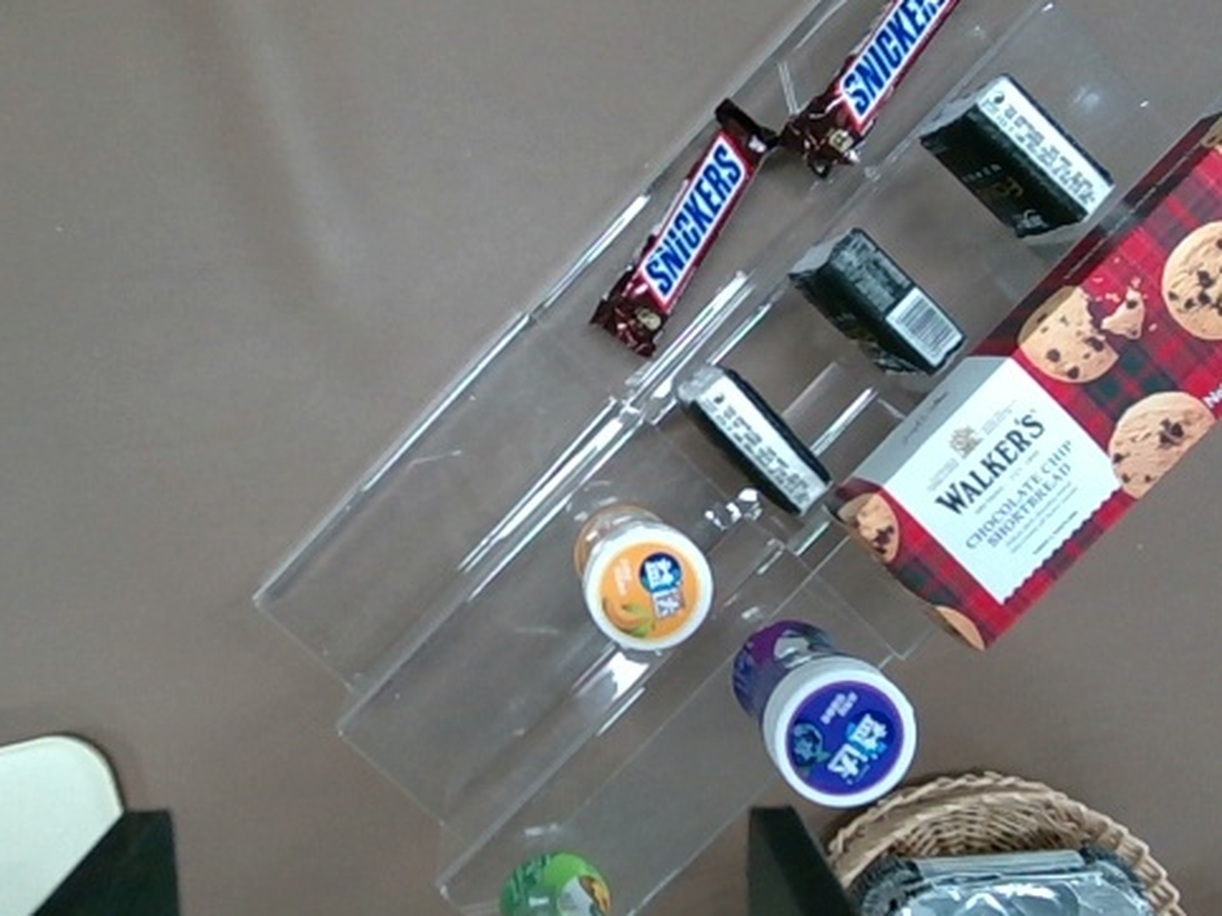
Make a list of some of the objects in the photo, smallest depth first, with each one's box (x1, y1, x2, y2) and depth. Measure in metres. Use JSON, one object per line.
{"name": "small black box", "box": [789, 228, 964, 374], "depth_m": 0.425}
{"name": "small black box", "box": [921, 76, 1113, 238], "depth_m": 0.429}
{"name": "small black box", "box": [681, 364, 832, 516], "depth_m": 0.430}
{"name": "brown candy bar", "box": [592, 101, 777, 357], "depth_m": 0.518}

